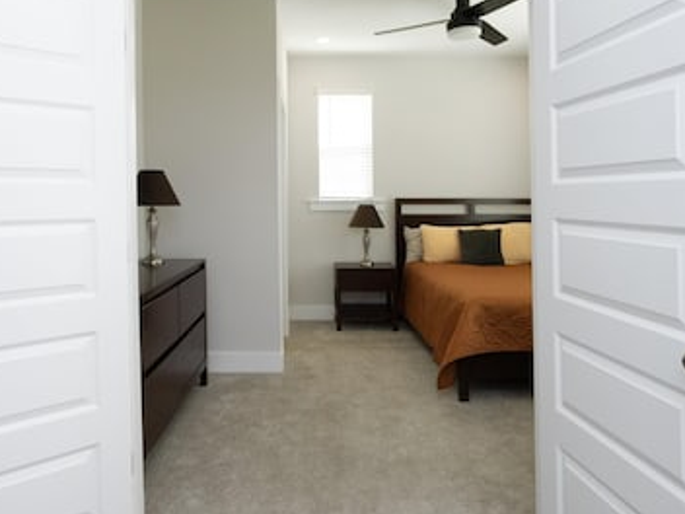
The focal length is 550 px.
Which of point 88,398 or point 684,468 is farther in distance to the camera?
point 88,398

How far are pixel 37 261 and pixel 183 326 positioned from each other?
5.58 feet

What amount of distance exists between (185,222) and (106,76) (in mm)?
2491

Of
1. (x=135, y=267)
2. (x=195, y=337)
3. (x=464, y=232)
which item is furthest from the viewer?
(x=464, y=232)

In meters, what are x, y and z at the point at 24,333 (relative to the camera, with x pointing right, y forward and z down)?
(-0.91, 1.49, 0.22)

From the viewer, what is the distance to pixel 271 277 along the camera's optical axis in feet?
13.5

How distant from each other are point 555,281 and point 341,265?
153 inches

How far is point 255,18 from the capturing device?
394 centimetres

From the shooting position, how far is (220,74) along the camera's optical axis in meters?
3.98

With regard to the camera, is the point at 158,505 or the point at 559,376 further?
the point at 158,505

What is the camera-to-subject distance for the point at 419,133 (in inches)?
237

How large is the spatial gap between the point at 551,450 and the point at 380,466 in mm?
1019

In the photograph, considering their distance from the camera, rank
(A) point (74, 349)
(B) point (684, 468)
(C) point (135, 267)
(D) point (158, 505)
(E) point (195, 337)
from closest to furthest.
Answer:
(B) point (684, 468)
(A) point (74, 349)
(C) point (135, 267)
(D) point (158, 505)
(E) point (195, 337)

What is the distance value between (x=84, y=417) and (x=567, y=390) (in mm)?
1461

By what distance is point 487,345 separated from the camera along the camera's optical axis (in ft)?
11.7

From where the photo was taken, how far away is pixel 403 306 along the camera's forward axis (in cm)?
564

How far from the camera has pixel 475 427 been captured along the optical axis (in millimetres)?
3226

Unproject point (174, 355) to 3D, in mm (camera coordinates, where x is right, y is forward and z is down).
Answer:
(-926, 2937, 529)

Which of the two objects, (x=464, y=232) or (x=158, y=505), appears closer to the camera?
(x=158, y=505)

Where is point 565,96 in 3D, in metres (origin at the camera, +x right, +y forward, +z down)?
(0.64, 1.69, -0.47)

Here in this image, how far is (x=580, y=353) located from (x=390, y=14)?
3677mm

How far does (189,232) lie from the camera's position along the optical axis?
4040 mm

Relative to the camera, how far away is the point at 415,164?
6035mm
